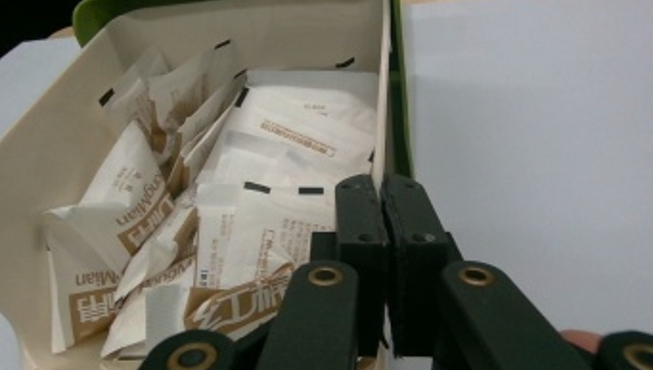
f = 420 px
### Need depth of the spot at 58,206 from the camera.
roughly 6.6 in

### Depth reading at the spot at 31,254?
roughly 6.2 in

### Determine the distance from the spot at 184,198 to the spot at 318,73.
roughly 3.4 in

### Let me know the depth of the spot at 184,198.
roughly 7.7 in

### Which is the more faraway one, the spot at 324,309 or the spot at 542,133?
the spot at 542,133

### Calculate the distance from the spot at 542,133 to the spot at 31,254.
roughly 10.6 in

